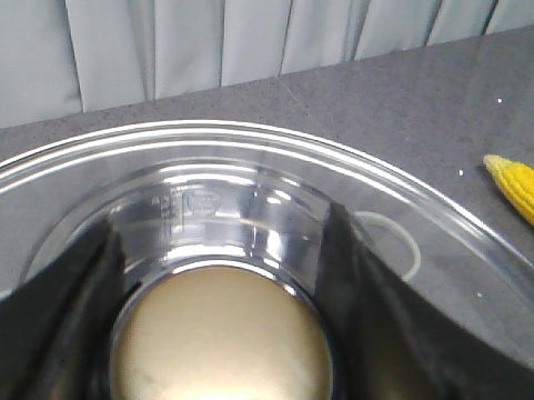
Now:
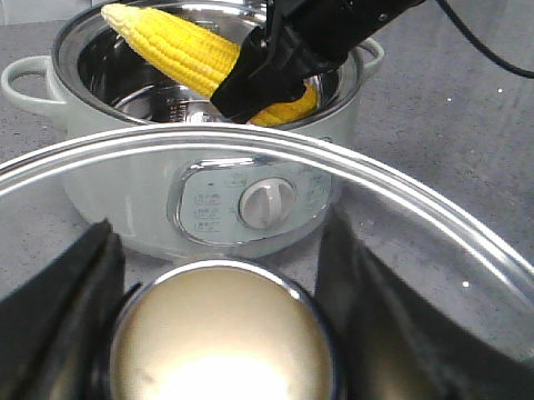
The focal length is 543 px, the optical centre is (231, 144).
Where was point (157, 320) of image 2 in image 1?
moved
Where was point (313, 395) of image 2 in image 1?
moved
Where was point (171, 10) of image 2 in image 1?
hidden
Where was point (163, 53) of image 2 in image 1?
hidden
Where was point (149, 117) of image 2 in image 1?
hidden
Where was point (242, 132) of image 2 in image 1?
moved
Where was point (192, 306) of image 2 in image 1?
moved
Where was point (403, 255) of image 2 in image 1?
out of view
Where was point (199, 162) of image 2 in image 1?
out of view
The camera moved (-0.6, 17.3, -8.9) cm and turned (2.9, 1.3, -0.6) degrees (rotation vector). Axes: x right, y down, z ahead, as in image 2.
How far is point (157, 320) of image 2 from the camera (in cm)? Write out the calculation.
In image 1: it moved, so can't triangulate
Depth by eye ≈ 9.5 cm
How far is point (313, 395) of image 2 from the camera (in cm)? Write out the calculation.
In image 1: it moved, so can't triangulate
Depth by eye ≈ 8.7 cm
